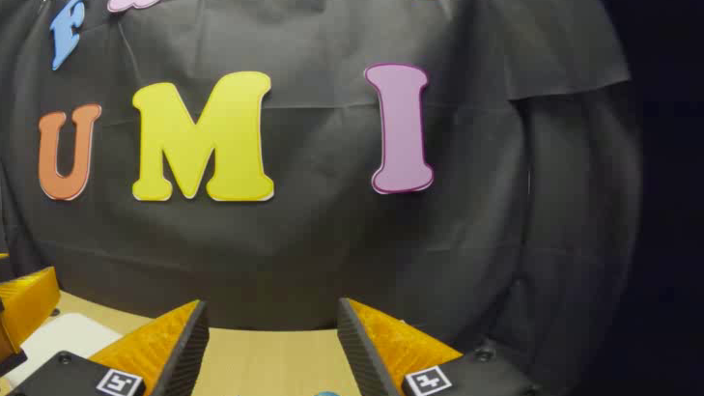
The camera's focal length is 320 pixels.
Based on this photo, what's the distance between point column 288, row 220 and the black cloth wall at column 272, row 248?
about 3.2 in
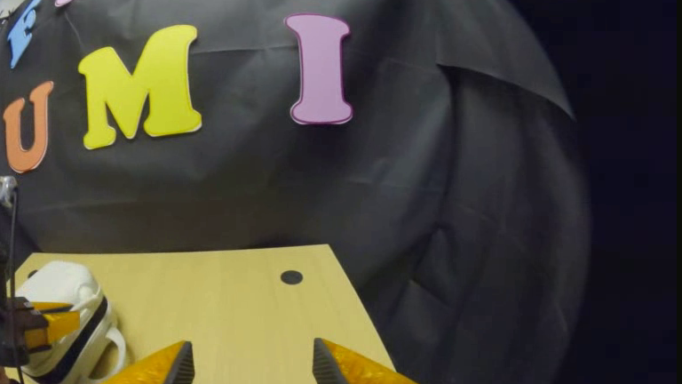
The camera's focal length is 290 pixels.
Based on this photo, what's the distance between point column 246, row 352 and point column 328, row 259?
about 15.8 in
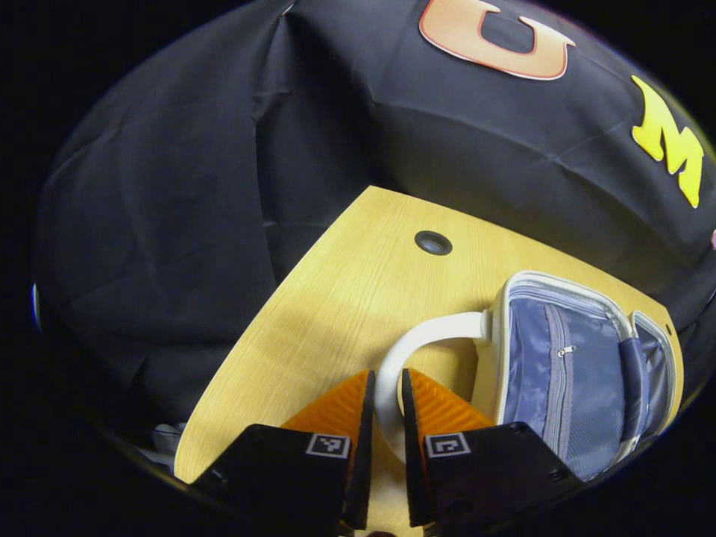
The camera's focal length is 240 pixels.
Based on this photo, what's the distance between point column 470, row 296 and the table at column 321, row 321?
about 6.3 in
